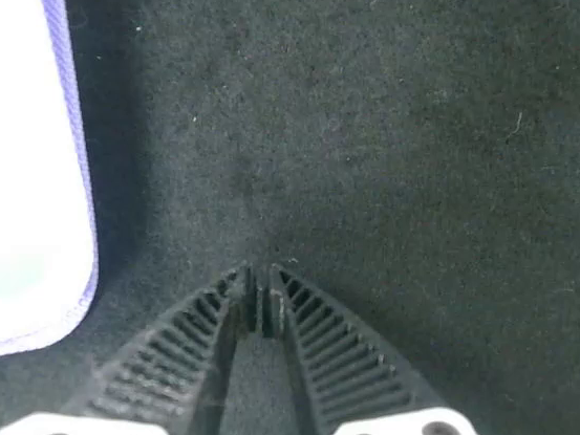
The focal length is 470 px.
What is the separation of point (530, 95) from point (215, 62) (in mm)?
95

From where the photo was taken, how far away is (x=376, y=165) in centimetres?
14.3

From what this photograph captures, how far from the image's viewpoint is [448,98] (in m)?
0.143

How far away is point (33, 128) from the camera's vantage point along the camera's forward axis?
14.7 cm

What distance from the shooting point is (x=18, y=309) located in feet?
0.472

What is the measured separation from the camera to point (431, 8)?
0.474ft

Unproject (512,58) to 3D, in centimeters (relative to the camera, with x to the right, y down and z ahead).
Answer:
(6.7, -4.8, 14.3)

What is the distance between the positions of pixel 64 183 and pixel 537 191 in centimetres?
14.2

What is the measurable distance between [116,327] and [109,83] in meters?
0.075

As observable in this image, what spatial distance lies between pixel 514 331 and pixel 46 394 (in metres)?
0.140

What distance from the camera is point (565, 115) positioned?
14.2 cm

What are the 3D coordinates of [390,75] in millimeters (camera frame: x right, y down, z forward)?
(31, -43, 144)

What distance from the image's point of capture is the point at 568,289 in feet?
0.458

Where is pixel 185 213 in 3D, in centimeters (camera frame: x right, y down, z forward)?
(-3.2, -0.1, 14.5)

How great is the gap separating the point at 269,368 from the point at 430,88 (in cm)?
9.7

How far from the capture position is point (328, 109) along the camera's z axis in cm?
14.4

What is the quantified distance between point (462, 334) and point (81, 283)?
0.374ft

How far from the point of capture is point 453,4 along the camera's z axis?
0.144 metres
